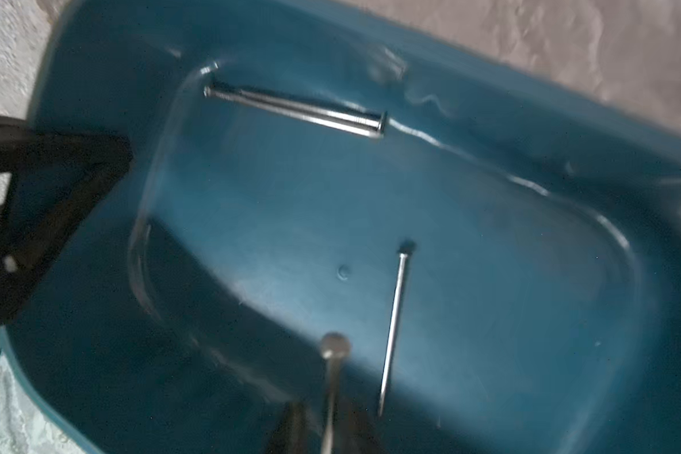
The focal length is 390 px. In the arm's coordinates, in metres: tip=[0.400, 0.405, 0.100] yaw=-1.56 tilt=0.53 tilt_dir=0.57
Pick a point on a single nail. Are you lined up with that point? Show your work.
Single nail: at (394, 327)
Spot straight below the gripper: (387, 322)
Offset right in the picture ~ 0.003 m
Offset up in the picture ~ -0.002 m
Picture right, in the arm's axes = (cos(yaw), sin(yaw)) = (cos(-1.56), sin(-1.56)) = (0.011, -1.000)
Picture up, in the arm's axes = (-sin(yaw), cos(yaw)) = (1.000, 0.011)
Move = offset right * picture right + offset up * picture up = 0.003 * (0.011, -1.000) + (-0.002) * (1.000, 0.011) = (-0.002, -0.003) m
Goal = tip + move = (0.400, 0.405) + (-0.002, -0.003) = (0.398, 0.402) m
Distance to move = sqrt((-0.002)**2 + (-0.003)**2) = 0.004 m
Lined up (within 0.02 m)? 0.004 < 0.02, so yes
